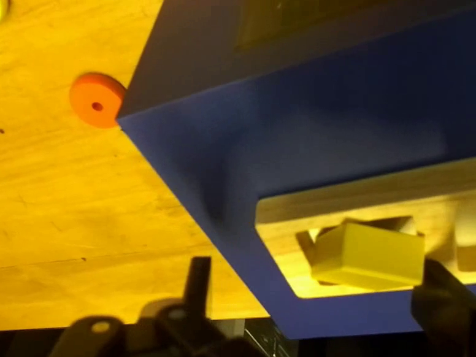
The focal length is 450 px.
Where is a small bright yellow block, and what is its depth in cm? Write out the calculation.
Location: (368, 257)
Opposite edges: (315, 249), (422, 267)
Apparent size = √((422 − 315)² + (267 − 249)²) = 109 px
True size ≈ 3.5 cm
Depth = focal length × true size ÷ apparent size = 450 × 3.5 ÷ 109 = 14.4 cm
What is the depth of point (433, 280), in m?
0.15
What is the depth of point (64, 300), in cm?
55.8
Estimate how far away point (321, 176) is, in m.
0.15
